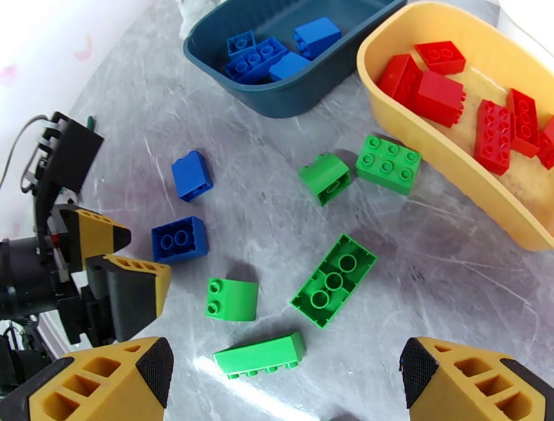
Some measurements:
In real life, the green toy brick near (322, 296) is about 2.5 inches long.
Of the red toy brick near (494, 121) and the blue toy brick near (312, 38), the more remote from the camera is the blue toy brick.
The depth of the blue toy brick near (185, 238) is 9.8 inches.
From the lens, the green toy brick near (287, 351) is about 7.3 inches away.
